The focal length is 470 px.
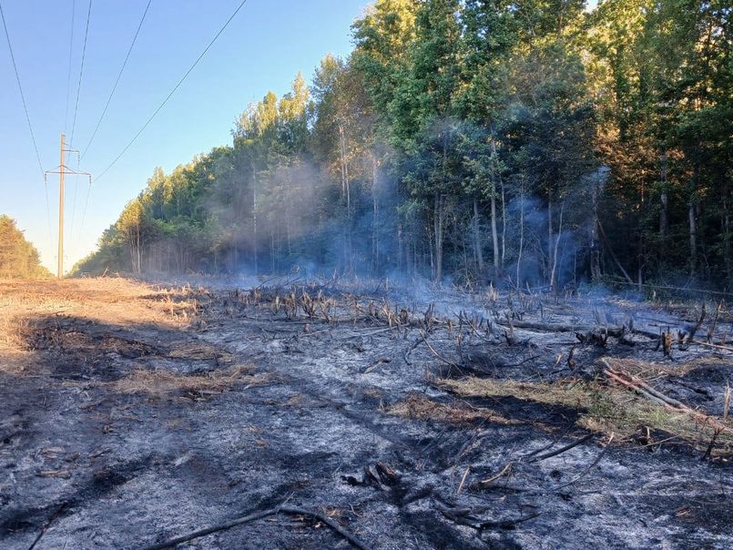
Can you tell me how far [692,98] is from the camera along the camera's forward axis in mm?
17556

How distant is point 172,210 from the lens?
73.4m

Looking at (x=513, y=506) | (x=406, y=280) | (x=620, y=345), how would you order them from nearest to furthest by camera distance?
(x=513, y=506), (x=620, y=345), (x=406, y=280)

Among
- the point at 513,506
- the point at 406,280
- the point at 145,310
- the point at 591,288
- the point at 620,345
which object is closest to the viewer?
the point at 513,506

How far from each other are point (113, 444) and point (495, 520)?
351cm

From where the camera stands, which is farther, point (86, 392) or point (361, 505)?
point (86, 392)

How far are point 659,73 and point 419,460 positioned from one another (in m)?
19.9

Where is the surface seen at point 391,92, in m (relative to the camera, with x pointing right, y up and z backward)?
(1.28, 9.59, -24.69)

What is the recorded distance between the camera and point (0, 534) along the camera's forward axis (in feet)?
9.82

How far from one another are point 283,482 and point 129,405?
276cm

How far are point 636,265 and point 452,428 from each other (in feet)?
66.1

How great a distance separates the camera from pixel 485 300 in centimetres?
1325

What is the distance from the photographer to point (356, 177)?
30932 millimetres

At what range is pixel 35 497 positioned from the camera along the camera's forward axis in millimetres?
3453

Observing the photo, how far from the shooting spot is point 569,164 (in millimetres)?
17435

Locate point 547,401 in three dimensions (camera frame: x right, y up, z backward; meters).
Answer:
(2.11, -1.47, -5.49)

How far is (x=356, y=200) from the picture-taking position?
31.4m

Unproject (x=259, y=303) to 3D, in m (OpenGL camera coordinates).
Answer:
(-3.36, -0.89, -14.67)

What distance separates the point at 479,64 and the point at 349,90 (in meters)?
12.1

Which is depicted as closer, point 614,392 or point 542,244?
point 614,392

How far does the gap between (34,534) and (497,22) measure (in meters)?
20.8

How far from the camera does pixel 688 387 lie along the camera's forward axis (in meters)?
5.63

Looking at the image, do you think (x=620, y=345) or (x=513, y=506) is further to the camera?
(x=620, y=345)
